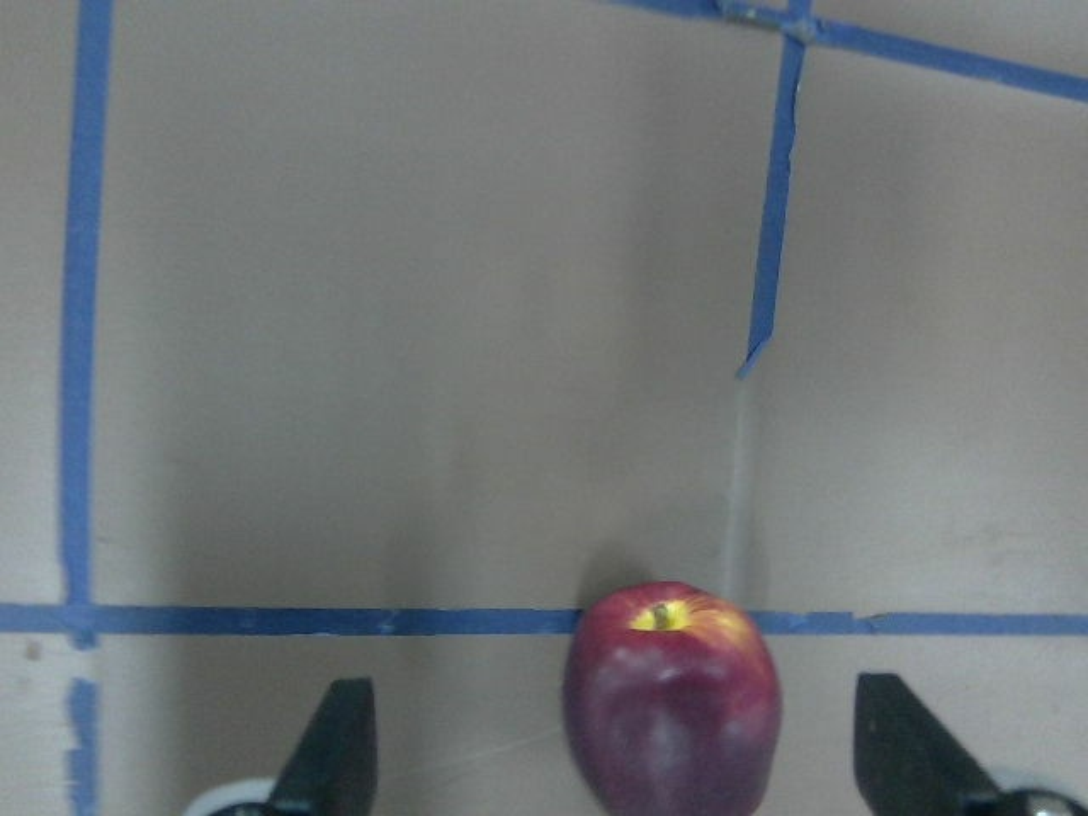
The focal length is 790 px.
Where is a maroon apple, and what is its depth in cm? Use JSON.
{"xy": [670, 684], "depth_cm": 25.3}
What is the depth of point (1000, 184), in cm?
33.0
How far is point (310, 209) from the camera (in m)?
0.273
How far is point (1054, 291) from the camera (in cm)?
34.0
